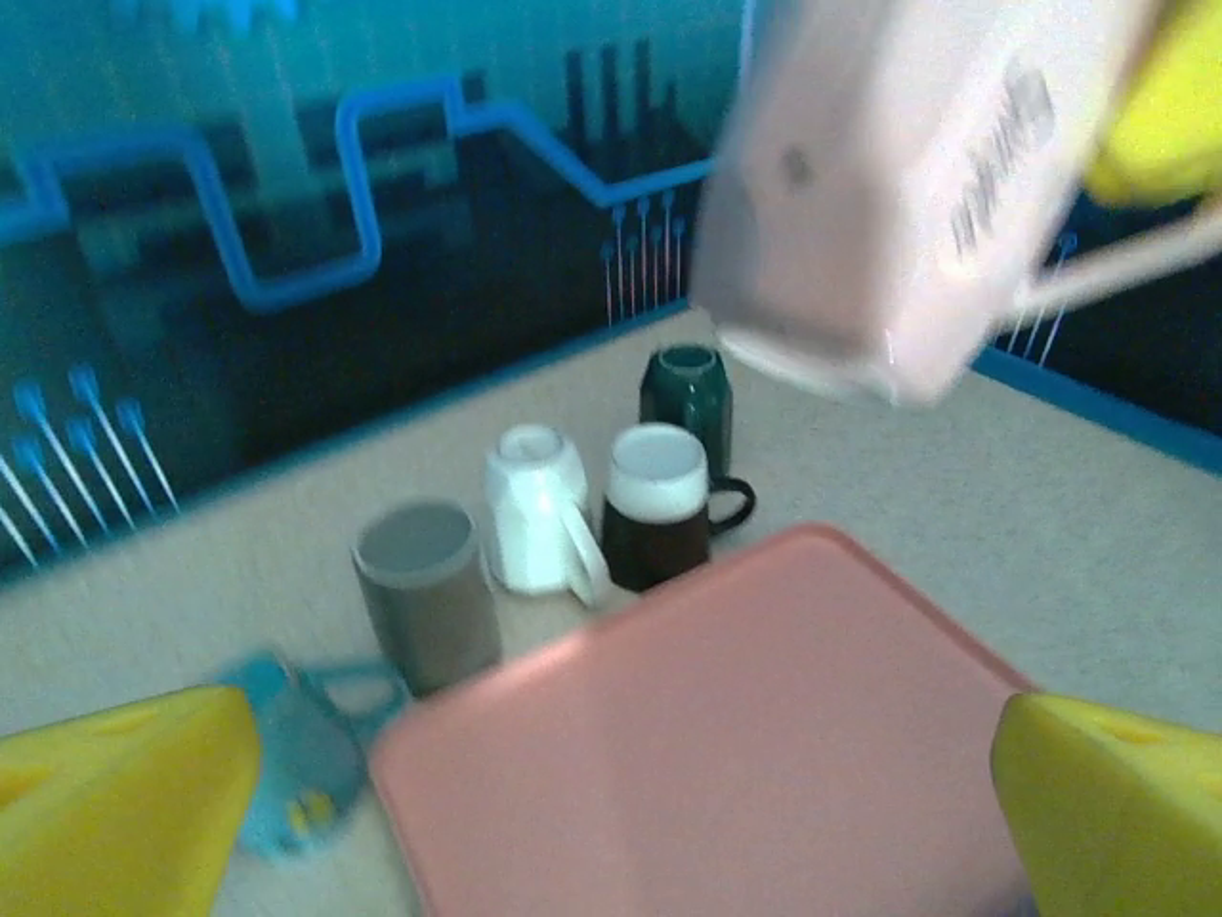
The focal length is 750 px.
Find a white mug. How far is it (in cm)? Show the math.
Position in the image: (541, 553)
Endpoints: (515, 427), (553, 590)
Size in pixels = √((553 − 515)² + (590 − 427)²) = 167 px
Actual size ≈ 12.2 cm
Distance = focal length × actual size ÷ size in pixels = 750 × 12.2 ÷ 167 = 54.8 cm
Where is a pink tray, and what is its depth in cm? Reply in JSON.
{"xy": [760, 740], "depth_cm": 45.6}
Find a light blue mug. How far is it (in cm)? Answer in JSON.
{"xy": [312, 765], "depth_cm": 38.8}
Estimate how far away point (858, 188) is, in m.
0.148
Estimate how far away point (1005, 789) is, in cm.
9.1
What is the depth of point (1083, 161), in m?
0.157
